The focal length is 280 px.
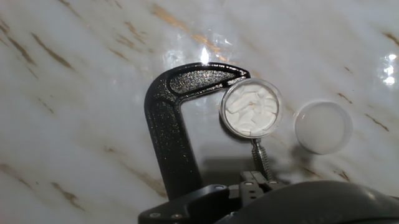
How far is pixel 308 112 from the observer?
1.185 ft

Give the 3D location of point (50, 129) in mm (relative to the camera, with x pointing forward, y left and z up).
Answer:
(366, 197, -21)

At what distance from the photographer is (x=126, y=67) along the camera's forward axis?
36.3 centimetres

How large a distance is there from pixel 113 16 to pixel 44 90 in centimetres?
12.9

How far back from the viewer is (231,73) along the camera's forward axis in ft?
1.137

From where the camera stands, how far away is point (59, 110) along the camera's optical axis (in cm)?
36.5

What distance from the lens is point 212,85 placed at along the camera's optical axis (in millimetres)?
349

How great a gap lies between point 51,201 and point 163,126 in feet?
0.580

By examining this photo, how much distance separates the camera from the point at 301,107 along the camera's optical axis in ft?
1.186

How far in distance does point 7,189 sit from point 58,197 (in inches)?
2.69

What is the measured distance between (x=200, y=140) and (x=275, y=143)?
9.7cm

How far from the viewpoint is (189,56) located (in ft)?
1.187

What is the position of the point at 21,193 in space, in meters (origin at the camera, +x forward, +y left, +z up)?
(0.367, 0.236, -0.105)

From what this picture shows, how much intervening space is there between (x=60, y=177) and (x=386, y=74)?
43.8cm

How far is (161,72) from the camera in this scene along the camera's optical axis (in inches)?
14.27

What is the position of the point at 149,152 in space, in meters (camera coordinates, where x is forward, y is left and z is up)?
(0.365, 0.069, -0.051)

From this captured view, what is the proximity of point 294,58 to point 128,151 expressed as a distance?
245 mm

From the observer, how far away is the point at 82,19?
0.362 meters
